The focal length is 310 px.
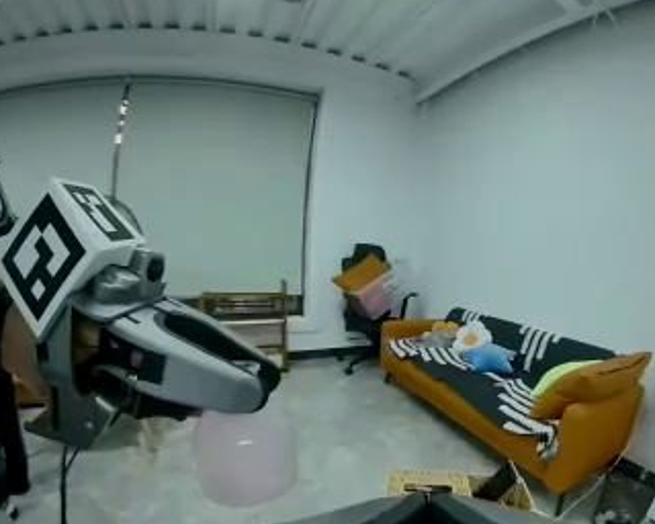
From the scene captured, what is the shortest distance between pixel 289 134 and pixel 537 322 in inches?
109.64

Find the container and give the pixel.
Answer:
(244, 459)

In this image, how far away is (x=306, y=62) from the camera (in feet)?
9.78

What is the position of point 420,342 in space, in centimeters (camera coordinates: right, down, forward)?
(67.4, 59.5, 216.6)

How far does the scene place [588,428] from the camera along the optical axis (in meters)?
0.74

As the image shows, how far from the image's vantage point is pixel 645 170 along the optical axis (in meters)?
1.06

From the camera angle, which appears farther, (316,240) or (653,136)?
(316,240)

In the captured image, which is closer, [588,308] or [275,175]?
[588,308]

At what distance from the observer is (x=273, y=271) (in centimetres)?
309.5

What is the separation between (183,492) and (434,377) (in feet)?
4.72

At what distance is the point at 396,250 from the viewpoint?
320.2cm

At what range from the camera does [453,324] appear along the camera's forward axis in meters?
2.32

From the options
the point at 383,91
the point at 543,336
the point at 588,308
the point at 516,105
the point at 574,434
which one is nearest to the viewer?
the point at 574,434

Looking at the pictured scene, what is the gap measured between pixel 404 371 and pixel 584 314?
1.24 m

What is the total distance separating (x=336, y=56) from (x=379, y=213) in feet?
5.47

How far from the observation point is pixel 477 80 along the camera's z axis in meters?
2.51

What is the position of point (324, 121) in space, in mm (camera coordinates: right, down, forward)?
(-75, -1350, 3050)

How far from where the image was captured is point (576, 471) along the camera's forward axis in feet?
2.47
